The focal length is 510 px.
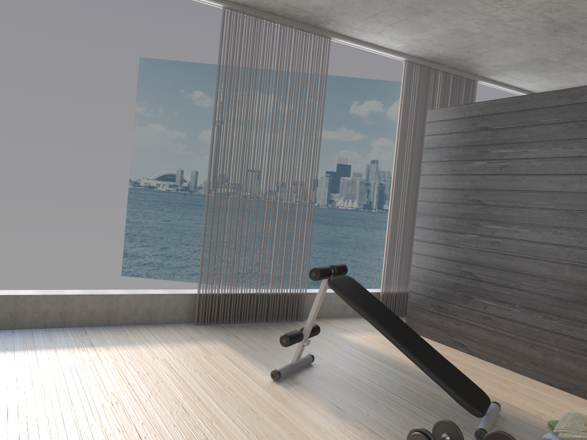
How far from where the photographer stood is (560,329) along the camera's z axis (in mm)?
3605

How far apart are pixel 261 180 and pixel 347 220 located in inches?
249

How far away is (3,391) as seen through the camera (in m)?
2.68

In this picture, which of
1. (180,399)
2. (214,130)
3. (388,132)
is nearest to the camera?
(180,399)

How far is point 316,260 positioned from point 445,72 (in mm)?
28975

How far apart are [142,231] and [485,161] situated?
32.2 meters

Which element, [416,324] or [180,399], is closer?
[180,399]

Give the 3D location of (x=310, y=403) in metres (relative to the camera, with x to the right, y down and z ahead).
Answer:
(0.10, 1.05, 2.91)

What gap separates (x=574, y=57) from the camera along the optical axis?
4.85 metres

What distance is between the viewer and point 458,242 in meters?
4.45

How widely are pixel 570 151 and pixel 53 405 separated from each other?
3.65m

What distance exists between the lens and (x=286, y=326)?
15.3ft

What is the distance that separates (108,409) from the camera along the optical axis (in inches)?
102

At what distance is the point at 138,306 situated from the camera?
4208 millimetres

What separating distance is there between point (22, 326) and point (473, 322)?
11.7 feet

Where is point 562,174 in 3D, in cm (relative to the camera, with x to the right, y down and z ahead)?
(194, -33, 367)

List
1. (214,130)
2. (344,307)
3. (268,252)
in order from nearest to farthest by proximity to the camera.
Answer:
(214,130) → (268,252) → (344,307)

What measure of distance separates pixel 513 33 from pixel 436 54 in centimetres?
90

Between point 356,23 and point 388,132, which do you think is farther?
point 388,132

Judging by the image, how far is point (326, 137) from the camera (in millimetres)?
33957

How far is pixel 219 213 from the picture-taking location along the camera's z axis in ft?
14.5

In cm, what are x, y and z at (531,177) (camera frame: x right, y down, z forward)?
(181, -33, 388)
